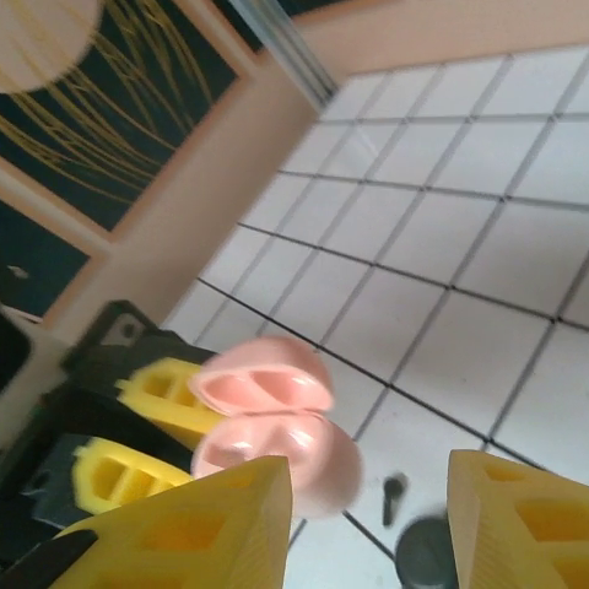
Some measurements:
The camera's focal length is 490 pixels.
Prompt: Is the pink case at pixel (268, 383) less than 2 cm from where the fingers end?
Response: no

